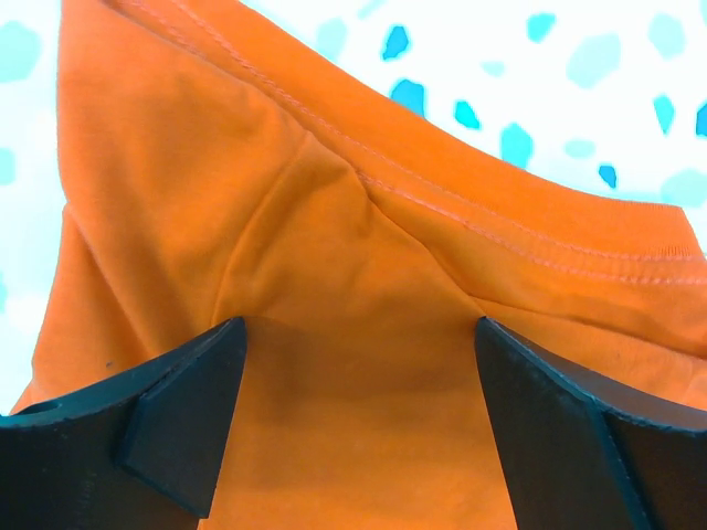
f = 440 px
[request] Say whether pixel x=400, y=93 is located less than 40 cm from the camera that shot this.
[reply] yes
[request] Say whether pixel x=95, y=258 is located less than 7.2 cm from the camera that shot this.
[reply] no
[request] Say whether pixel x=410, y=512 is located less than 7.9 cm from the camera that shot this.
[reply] no
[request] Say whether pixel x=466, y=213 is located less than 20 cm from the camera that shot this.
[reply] yes
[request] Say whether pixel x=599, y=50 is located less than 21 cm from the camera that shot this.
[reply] yes
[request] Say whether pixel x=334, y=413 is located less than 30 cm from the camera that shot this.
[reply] yes
